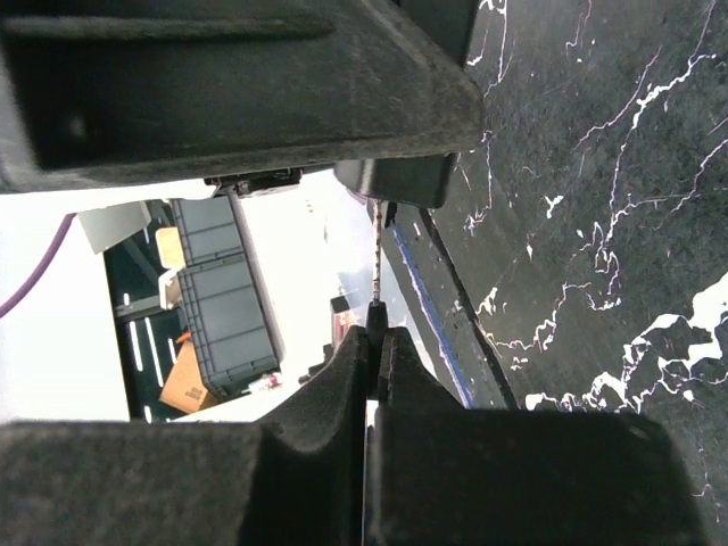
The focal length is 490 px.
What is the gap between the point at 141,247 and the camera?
297.6 centimetres

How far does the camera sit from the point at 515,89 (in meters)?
0.21

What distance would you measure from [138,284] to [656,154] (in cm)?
305.0

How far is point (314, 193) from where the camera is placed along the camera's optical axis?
86.5cm

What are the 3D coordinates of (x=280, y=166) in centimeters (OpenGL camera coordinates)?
(-1.5, 2.0, -9.4)

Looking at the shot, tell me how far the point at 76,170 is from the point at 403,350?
0.07 metres

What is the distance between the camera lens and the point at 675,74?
13.4 centimetres

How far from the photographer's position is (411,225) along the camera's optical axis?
0.42 meters

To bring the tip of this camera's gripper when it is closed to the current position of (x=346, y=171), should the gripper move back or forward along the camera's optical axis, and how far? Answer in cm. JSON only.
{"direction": "back", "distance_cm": 3.5}

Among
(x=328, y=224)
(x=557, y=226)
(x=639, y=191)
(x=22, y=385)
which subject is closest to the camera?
(x=639, y=191)

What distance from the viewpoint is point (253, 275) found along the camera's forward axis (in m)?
2.52

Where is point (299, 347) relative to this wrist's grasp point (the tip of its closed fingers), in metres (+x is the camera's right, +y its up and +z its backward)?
(-0.292, -0.320, -2.123)

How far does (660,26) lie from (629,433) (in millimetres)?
147

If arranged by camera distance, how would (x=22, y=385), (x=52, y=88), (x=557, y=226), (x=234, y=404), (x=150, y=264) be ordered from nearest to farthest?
(x=52, y=88) → (x=557, y=226) → (x=234, y=404) → (x=22, y=385) → (x=150, y=264)

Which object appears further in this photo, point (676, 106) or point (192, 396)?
point (192, 396)

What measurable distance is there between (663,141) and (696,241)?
3.2cm

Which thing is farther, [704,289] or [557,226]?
[557,226]

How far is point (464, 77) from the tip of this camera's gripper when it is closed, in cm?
8.0

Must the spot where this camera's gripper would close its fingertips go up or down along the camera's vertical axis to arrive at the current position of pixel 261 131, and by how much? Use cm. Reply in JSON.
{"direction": "up", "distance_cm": 4.5}

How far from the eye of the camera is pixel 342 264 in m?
0.83

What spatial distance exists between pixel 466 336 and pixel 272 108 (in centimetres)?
30.0

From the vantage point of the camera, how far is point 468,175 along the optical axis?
0.28m

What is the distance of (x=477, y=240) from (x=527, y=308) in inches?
2.23

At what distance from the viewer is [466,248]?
1.025ft

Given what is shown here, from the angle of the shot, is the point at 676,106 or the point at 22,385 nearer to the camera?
the point at 676,106

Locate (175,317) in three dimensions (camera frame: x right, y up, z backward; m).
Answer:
(-1.030, -0.248, -2.805)

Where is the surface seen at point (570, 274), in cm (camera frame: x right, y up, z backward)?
(9.1, -0.1, -21.0)
